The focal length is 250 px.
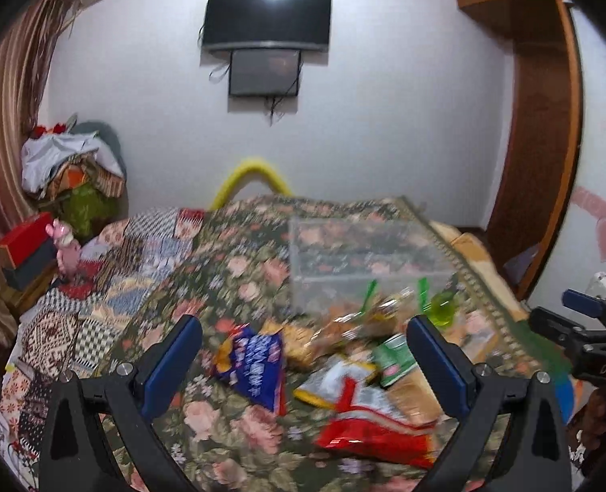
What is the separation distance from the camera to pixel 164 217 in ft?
2.77

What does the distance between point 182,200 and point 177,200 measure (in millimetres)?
35

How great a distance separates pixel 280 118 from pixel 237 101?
0.28 m

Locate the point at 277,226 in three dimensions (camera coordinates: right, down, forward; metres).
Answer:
(-0.056, -0.042, 0.545)

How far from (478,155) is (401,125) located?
839 millimetres

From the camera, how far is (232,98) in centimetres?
120.0

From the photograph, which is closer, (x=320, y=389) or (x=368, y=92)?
(x=320, y=389)

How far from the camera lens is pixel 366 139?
1447 mm

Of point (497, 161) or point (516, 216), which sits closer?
point (516, 216)

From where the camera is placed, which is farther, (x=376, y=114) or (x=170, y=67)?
(x=376, y=114)

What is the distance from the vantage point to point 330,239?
1.509 ft

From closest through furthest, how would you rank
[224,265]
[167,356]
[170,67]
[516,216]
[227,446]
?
1. [167,356]
2. [227,446]
3. [224,265]
4. [170,67]
5. [516,216]

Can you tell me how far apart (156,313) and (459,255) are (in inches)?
24.67

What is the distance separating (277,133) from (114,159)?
1010 millimetres

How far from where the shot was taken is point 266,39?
987 mm

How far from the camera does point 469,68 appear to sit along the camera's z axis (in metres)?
1.20

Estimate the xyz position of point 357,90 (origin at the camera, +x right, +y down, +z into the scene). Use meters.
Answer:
(0.331, -0.954, 1.276)

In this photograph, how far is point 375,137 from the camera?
1.45 m

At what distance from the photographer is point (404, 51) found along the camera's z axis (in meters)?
1.15

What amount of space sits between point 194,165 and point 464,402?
62.25 inches

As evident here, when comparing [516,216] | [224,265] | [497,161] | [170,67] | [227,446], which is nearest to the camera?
[227,446]

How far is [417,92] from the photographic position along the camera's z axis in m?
1.30

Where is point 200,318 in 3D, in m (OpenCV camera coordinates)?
(-0.148, 0.104, 0.323)
